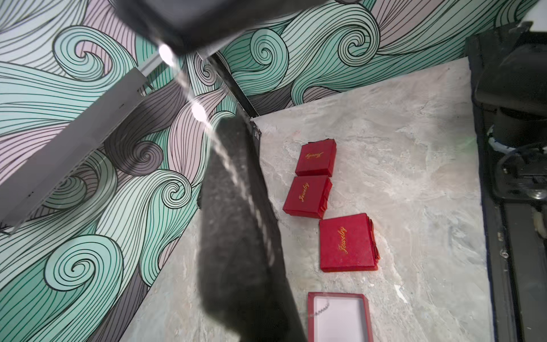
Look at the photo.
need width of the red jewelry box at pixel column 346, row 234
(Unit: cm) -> ~8.7 cm
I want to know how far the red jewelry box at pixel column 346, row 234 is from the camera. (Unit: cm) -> ~32.9 cm
